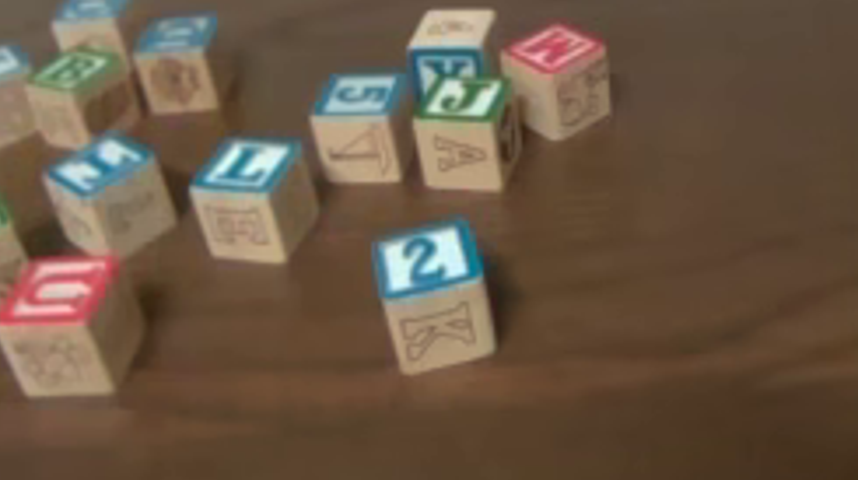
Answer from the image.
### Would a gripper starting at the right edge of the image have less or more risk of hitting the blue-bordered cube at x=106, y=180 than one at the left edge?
less

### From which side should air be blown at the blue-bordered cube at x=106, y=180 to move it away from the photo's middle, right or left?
right

